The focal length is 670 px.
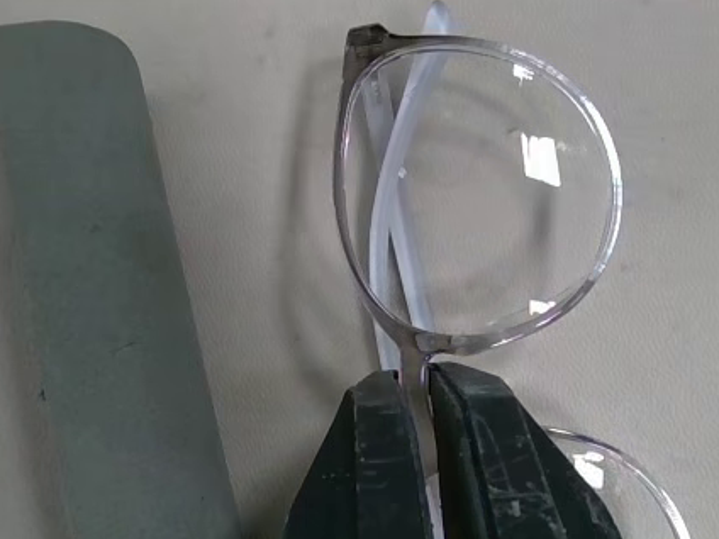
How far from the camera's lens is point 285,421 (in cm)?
12.4

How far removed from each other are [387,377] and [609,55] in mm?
89

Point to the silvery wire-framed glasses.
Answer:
(479, 195)

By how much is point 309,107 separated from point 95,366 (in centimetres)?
6.8

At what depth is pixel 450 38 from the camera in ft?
0.404

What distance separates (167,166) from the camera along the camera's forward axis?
5.41 inches

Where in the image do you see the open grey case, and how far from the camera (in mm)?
(104,348), 101 mm

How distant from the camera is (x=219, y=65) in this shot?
0.466 feet

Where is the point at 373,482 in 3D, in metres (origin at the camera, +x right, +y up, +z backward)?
(0.002, -0.022, -0.069)

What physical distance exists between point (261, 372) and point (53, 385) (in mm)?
40

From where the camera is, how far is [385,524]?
0.209ft

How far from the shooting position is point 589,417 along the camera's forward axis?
0.126 meters

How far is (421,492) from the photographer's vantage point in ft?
0.222

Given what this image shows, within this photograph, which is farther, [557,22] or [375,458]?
[557,22]

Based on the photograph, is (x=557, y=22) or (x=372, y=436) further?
(x=557, y=22)

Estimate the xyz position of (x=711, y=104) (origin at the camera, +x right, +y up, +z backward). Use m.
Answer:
(0.072, 0.034, -0.139)

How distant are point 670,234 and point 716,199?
0.012 m

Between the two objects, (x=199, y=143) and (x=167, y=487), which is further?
(x=199, y=143)

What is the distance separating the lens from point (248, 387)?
0.412 ft
